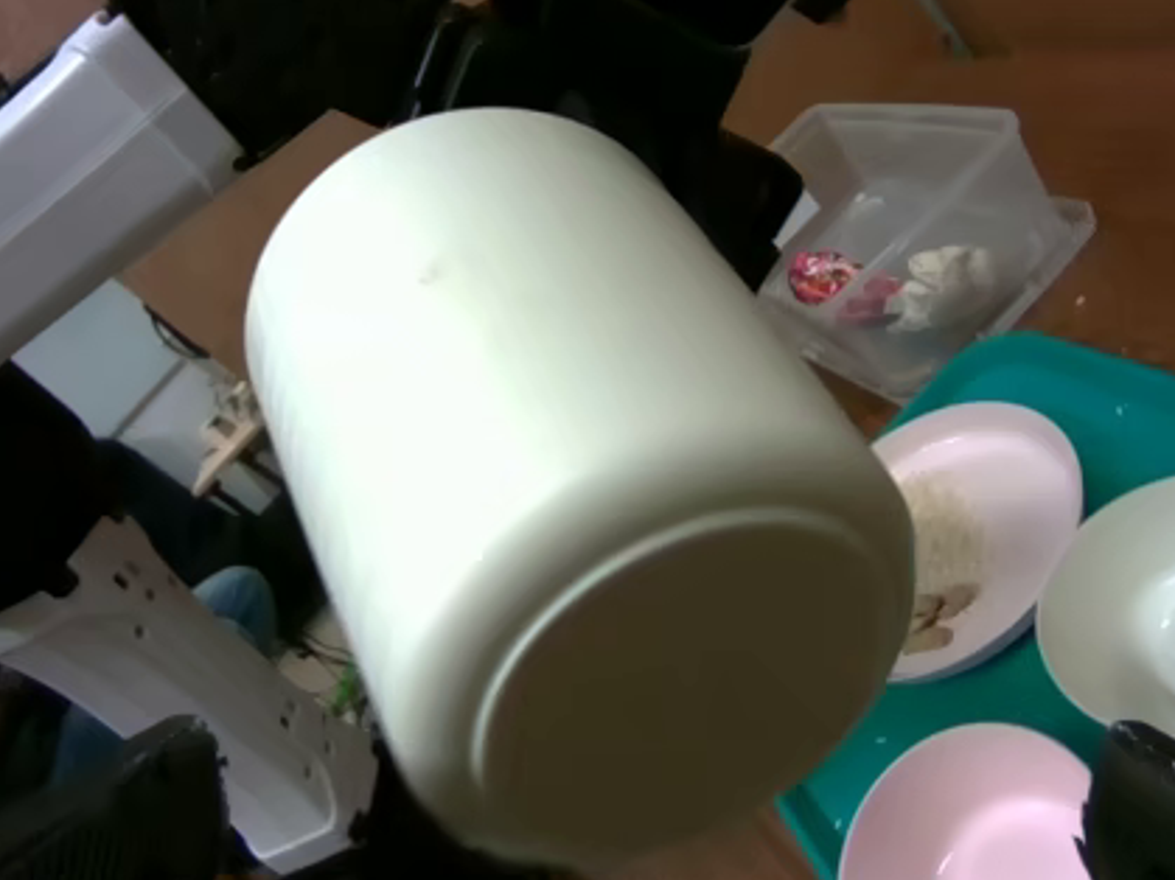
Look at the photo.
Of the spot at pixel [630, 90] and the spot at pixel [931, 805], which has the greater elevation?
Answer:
the spot at pixel [630, 90]
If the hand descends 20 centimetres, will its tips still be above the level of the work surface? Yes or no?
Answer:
yes
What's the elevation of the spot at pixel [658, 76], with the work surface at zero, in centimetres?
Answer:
33.8 centimetres
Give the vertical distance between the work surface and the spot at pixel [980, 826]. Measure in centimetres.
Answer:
1.7 centimetres
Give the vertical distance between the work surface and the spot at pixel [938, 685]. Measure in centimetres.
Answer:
0.0 centimetres
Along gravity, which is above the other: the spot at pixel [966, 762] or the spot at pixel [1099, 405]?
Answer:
the spot at pixel [966, 762]
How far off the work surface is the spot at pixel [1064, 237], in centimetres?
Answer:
1.6 centimetres
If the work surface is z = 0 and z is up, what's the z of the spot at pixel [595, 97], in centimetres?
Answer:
34.6 centimetres
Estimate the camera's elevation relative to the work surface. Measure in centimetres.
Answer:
37.6 centimetres
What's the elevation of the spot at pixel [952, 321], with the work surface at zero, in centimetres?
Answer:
3.2 centimetres
